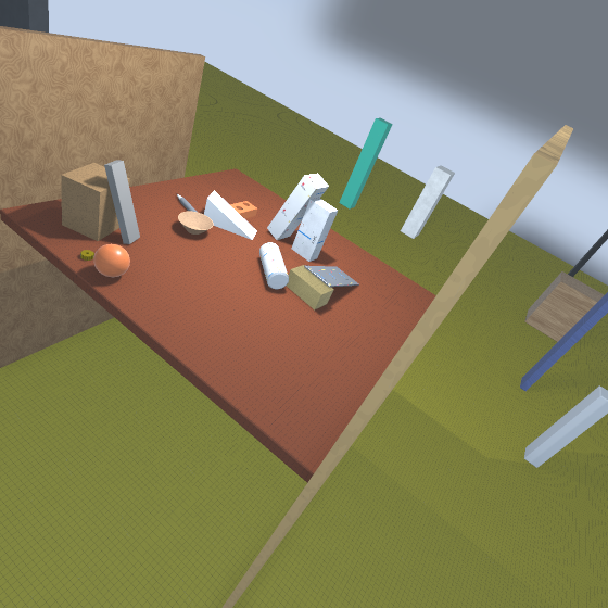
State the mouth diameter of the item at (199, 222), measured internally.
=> 0.09 m
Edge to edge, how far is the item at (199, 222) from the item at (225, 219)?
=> 0.02 m
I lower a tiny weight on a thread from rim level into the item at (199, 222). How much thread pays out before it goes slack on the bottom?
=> 0.03 m
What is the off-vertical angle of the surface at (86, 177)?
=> 90°
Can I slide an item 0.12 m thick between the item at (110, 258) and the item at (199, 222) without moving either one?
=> Yes
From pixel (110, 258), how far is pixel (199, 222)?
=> 0.34 m
